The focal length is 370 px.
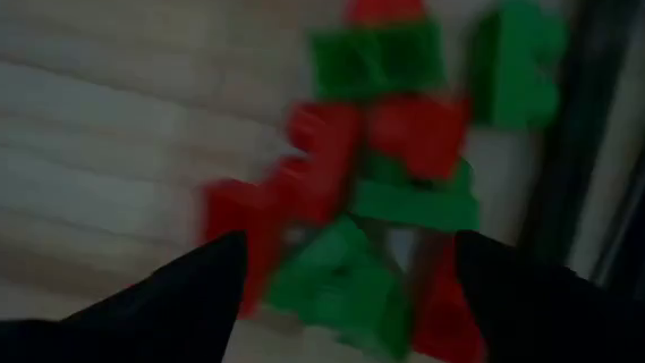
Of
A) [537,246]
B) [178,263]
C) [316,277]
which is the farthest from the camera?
[537,246]

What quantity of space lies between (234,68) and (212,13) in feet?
0.12

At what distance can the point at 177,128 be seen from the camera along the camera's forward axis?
0.23 metres

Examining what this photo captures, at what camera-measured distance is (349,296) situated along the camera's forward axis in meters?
0.17

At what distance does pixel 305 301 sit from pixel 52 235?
176 mm

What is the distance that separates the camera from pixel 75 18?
224 mm

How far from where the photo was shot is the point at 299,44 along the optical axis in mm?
219

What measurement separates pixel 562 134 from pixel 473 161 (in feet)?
0.16

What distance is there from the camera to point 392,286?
6.92 inches

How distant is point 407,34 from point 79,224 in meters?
0.23

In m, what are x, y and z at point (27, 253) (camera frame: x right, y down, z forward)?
(-0.190, 0.047, 0.235)

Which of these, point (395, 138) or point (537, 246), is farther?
point (537, 246)

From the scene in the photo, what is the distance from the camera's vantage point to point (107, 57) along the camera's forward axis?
0.22 metres

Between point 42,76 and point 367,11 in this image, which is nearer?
point 367,11

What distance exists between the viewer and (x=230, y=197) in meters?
0.16

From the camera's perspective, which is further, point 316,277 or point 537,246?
point 537,246

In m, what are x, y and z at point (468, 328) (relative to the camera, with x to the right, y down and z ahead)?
(0.072, 0.072, 0.182)

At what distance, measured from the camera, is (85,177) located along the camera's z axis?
0.755 ft

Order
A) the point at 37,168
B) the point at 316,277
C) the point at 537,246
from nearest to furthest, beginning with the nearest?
the point at 316,277 → the point at 537,246 → the point at 37,168

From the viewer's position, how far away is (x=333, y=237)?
182 mm

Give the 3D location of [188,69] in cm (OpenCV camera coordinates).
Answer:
(-8.1, -6.8, 22.3)

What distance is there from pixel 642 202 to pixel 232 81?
24.1cm
